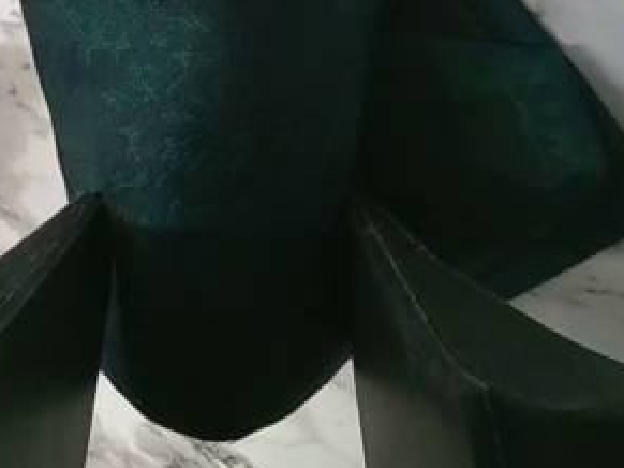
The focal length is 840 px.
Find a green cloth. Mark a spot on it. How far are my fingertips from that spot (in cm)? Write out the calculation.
Where the fingertips would meet: at (222, 217), depth: about 14.9 cm
Green cloth: at (236, 84), depth: about 12.1 cm
Ahead = object depth - fingertip depth = 12.1 - 14.9 = -2.8 cm
Right of the fingertips: about 0.3 cm
Down from the fingertips: about -2.3 cm
Straight-line distance = sqrt(ahead^2 + right^2 + down^2) = sqrt((-2.8)^2 + 0.3^2 + (-2.3)^2) = 3.6 cm
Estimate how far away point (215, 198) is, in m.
0.125
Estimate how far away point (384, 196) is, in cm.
15.2
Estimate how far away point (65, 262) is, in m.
0.115
